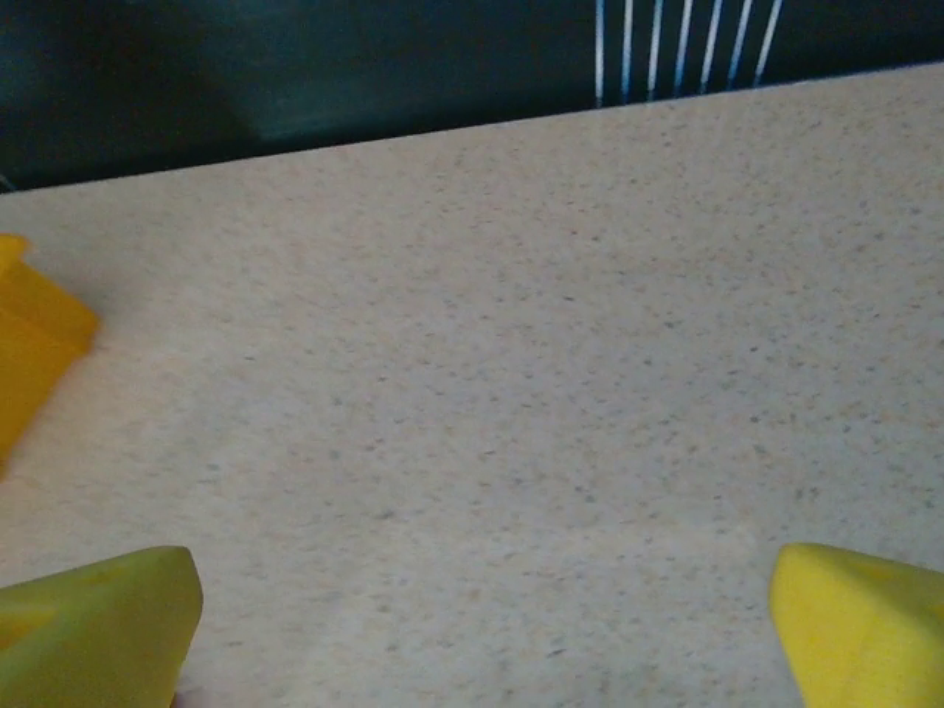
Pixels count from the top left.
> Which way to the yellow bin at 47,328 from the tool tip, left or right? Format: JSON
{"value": "left"}
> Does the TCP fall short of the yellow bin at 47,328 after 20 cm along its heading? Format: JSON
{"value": true}
